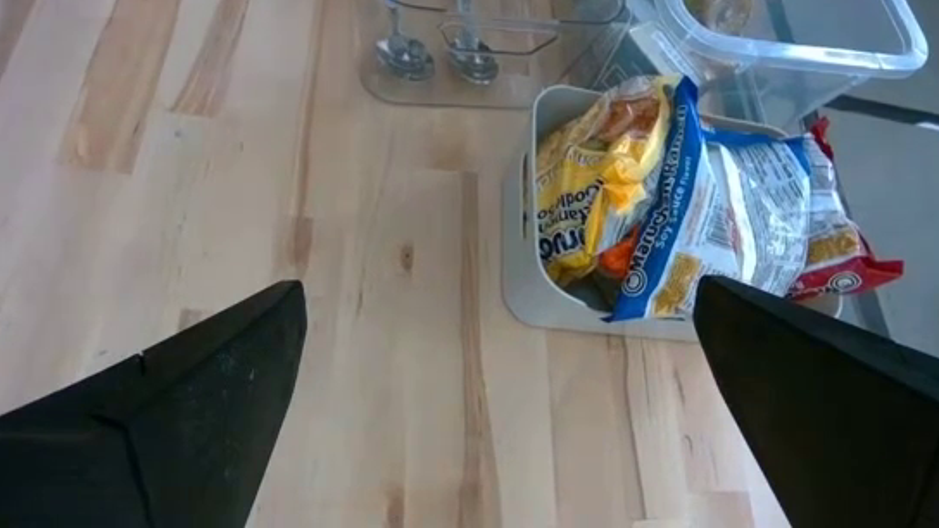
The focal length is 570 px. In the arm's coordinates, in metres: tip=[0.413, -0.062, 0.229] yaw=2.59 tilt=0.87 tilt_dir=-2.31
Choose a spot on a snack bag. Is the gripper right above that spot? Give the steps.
Snack bag: at (599, 154)
Where the gripper would land: (391, 442)
Error right in the image ≈ 0.096 m
Error up in the image ≈ 0.140 m
Image right, in the arm's axes = (cos(yaw), sin(yaw)) = (cos(2.59), sin(2.59)) = (-0.852, 0.524)
Image up, in the arm's axes = (-sin(yaw), cos(yaw)) = (-0.524, -0.852)
Move = error right * image right + error up * image up = 0.096 * (-0.852, 0.524) + 0.140 * (-0.524, -0.852) = (-0.155, -0.069) m
New position = tip + move = (0.413, -0.062) + (-0.155, -0.069) = (0.258, -0.131) m
Distance to move = sqrt((-0.155)^2 + (-0.069)^2) = 0.170 m
Lined up (within 0.02 m)? 0.170 >= 0.02, so no
